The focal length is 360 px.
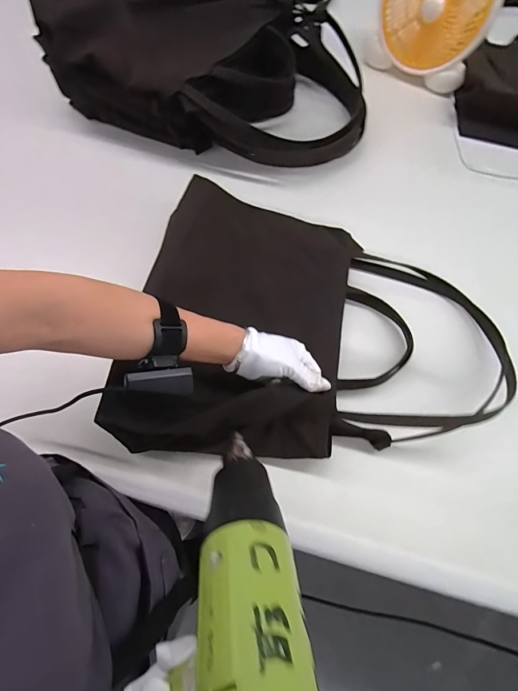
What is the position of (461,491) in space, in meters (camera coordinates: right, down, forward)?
(0.262, 0.189, 0.457)

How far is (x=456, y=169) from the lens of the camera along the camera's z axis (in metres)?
0.679

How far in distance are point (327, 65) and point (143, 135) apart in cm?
38.6

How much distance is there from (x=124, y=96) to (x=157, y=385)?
1.649 feet

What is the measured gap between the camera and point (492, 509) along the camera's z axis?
44.4cm

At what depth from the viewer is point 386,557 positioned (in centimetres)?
43.4

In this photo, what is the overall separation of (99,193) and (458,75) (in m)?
0.772

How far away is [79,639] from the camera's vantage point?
216 millimetres

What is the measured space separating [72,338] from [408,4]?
878 millimetres

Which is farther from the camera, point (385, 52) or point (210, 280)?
point (385, 52)

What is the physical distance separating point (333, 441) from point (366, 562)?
150mm

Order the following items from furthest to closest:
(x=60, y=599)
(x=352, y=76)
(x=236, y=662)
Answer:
(x=352, y=76), (x=60, y=599), (x=236, y=662)

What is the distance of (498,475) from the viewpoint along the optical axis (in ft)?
1.521

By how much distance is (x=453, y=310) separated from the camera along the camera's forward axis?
0.559 metres

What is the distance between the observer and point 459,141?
69.9 centimetres

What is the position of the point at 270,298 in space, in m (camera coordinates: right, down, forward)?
(0.018, -0.069, 0.536)

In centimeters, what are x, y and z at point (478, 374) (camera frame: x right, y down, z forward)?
(32.2, 4.3, 52.1)

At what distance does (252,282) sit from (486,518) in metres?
0.436

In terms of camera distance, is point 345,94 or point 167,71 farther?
point 345,94

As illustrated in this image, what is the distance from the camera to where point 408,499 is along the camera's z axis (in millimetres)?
456

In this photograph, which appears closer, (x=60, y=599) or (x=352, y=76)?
(x=60, y=599)

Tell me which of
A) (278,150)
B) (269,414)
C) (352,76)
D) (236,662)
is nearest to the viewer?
(236,662)

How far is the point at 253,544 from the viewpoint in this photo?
0.246 m
